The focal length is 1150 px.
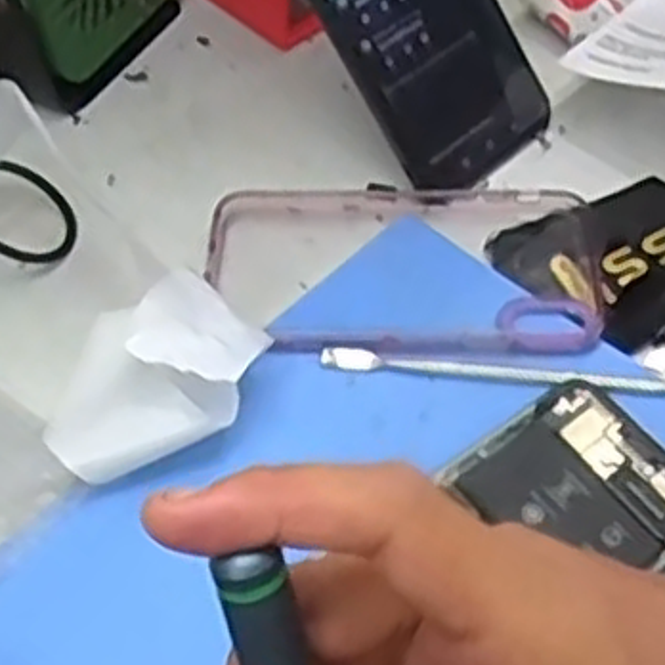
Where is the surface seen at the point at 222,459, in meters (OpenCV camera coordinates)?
(-0.037, 0.043, 0.395)

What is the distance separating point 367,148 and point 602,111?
104 mm

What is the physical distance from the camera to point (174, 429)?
37.2 cm

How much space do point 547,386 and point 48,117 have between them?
9.88 inches

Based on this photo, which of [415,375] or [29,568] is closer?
[29,568]

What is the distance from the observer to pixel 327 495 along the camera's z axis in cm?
23.0

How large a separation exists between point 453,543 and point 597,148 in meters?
0.303

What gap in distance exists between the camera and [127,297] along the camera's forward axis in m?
0.450

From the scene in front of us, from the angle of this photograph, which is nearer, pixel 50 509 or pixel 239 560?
pixel 239 560

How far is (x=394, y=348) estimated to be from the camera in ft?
1.366

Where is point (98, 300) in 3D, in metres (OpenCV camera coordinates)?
(-0.089, -0.012, 0.449)

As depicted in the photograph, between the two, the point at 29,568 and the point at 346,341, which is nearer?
the point at 29,568

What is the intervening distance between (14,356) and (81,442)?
0.078 m

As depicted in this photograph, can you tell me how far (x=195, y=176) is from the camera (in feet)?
1.590

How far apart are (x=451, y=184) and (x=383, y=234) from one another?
3.8 centimetres

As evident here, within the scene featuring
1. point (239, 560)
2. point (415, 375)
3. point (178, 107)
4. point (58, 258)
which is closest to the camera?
point (239, 560)

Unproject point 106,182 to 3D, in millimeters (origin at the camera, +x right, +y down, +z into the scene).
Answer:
(-94, -62, 484)

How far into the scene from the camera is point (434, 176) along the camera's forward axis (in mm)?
464

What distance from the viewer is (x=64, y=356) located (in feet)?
1.443

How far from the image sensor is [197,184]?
0.481 metres

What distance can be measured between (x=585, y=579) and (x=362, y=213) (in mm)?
243

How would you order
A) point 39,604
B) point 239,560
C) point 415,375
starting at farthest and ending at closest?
1. point 415,375
2. point 39,604
3. point 239,560

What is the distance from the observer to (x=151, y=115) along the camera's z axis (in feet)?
1.669
